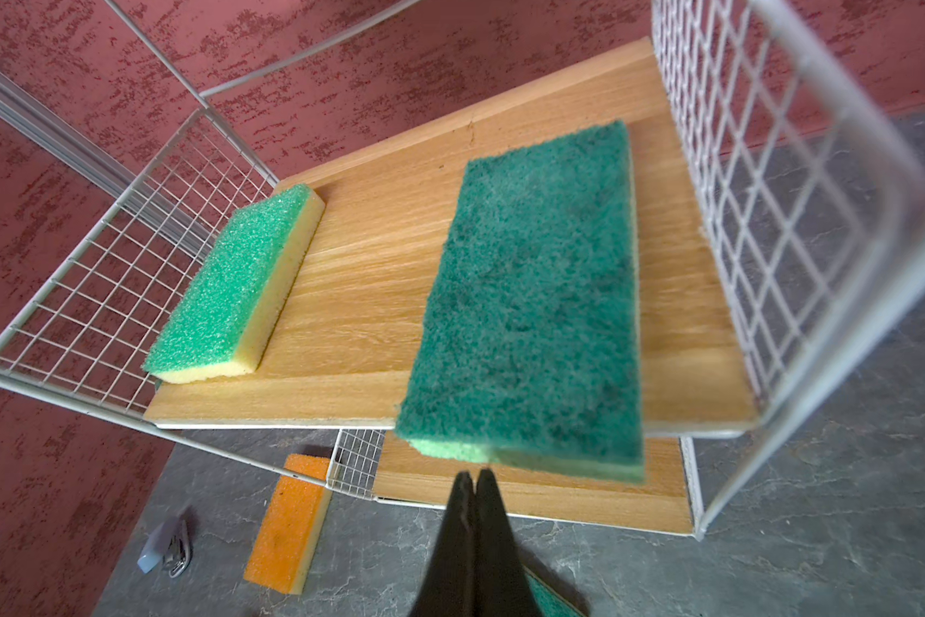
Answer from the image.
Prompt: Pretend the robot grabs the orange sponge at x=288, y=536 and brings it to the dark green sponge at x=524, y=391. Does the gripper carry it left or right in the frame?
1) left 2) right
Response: 2) right

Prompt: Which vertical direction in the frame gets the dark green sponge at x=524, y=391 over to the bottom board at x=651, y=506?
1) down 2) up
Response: 1) down

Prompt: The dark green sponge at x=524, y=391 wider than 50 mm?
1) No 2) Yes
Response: 2) Yes

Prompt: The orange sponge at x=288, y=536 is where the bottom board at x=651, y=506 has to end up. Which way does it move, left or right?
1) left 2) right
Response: 1) left

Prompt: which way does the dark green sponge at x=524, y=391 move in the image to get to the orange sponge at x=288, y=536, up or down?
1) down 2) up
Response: 1) down

